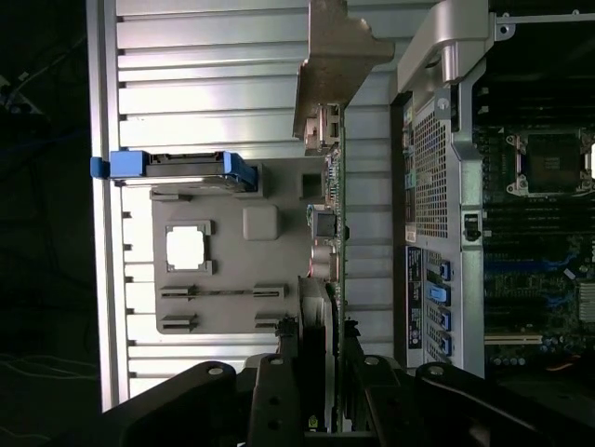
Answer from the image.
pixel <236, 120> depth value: 44.5 cm
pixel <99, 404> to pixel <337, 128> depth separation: 119.2 cm
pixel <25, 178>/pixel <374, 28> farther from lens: Pixel <25, 178>
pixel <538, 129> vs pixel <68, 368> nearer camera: Pixel <538, 129>
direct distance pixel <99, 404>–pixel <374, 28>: 150.2 cm
